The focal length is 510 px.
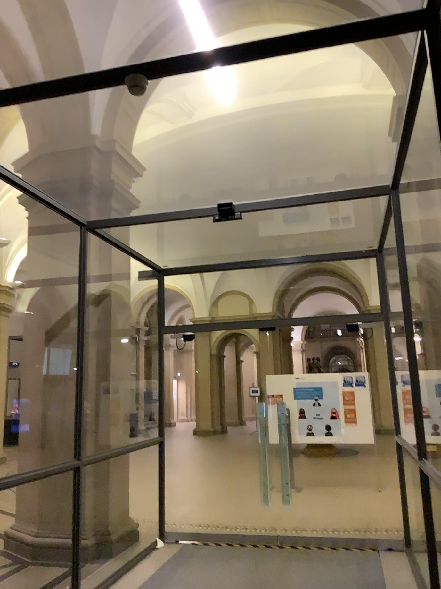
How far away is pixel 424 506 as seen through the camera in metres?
3.59

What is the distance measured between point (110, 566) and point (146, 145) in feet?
12.7

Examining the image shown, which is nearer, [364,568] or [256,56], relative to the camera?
[256,56]

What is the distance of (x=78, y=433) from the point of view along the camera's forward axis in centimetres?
437

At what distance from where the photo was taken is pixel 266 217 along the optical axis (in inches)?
187

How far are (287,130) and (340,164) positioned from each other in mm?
665

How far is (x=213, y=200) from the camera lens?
14.2 ft

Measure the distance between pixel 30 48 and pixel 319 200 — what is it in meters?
2.57

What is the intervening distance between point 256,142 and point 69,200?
1.74 meters

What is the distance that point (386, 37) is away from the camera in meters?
2.16

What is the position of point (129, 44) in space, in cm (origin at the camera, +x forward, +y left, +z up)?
(234, 42, 115)

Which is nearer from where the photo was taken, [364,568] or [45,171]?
[45,171]

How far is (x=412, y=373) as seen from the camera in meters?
3.79

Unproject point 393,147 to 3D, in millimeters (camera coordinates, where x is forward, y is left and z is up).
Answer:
(3423, -1165, 987)

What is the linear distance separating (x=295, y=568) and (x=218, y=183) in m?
3.54

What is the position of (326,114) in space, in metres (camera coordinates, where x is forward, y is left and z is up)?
(3.03, -0.63, 1.07)

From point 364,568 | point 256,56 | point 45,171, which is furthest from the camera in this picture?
point 364,568

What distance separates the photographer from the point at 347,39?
217 centimetres

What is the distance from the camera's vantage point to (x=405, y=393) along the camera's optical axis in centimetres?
378

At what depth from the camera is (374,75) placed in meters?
2.71

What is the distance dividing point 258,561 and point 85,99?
14.1 ft

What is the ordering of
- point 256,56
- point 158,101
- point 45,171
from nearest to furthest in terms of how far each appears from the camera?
point 256,56 → point 158,101 → point 45,171
